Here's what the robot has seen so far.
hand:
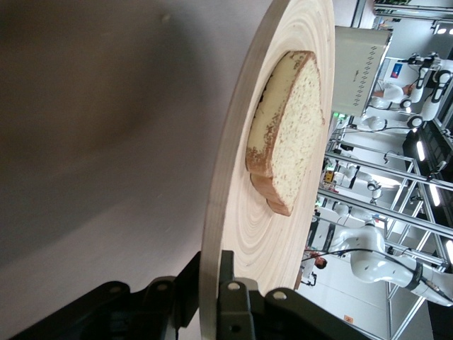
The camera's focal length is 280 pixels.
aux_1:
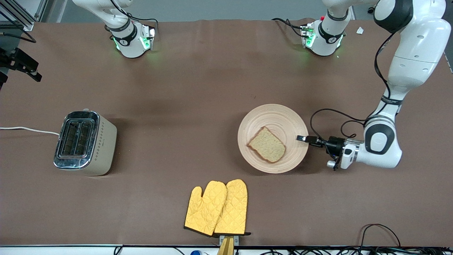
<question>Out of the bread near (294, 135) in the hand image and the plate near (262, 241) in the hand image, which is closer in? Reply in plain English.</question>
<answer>That would be the bread.</answer>
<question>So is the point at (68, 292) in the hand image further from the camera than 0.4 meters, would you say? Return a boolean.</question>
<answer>False</answer>
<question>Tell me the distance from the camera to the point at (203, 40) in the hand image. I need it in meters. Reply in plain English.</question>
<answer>0.261 meters, roughly.</answer>
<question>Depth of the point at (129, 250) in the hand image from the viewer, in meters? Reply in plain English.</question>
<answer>0.251 meters or so.</answer>
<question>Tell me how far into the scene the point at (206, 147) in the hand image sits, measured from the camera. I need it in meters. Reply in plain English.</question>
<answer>About 0.333 meters from the camera.</answer>
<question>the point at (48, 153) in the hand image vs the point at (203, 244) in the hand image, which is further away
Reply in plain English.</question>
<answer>It would be the point at (48, 153) in the hand image.</answer>
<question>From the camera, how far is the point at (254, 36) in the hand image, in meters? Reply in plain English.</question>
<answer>Around 0.120 meters.</answer>
